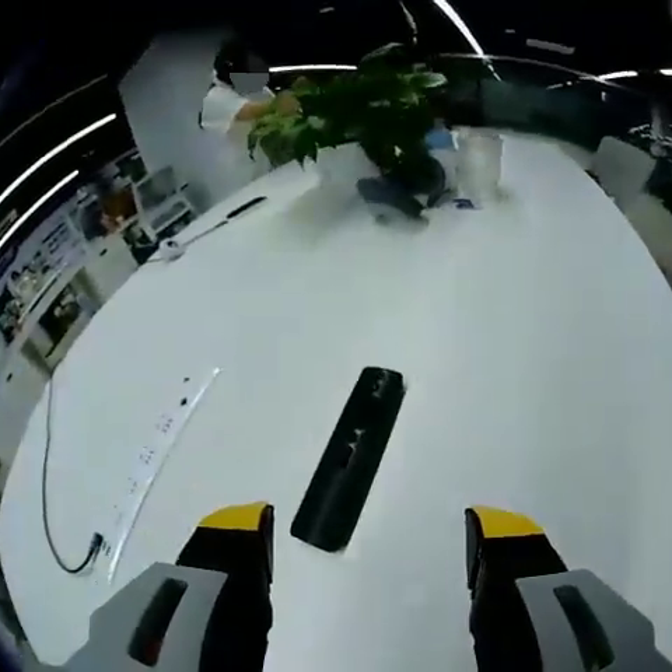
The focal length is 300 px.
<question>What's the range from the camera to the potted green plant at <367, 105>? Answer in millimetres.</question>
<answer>368 millimetres</answer>
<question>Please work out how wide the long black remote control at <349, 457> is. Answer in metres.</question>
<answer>0.04 metres</answer>
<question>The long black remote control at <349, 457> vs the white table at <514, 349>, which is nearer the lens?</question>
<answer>The long black remote control</answer>
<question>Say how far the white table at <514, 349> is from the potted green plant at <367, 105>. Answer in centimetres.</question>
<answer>46 centimetres</answer>
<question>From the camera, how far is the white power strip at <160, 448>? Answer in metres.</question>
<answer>0.25 metres</answer>
